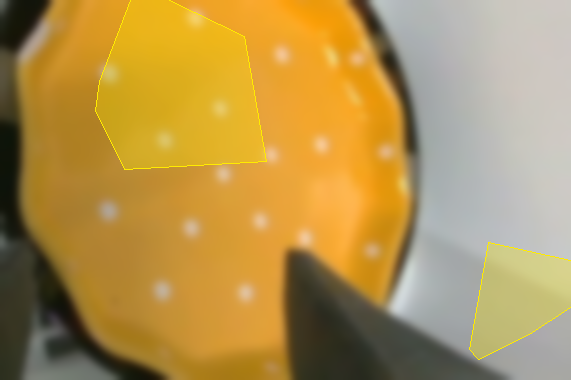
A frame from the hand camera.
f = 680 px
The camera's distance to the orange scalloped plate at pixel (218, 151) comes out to 0.284 m.
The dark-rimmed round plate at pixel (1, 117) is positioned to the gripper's left.
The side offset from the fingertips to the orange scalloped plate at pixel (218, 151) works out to 0.017 m right.
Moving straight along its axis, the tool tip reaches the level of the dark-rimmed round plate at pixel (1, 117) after 0.088 m.
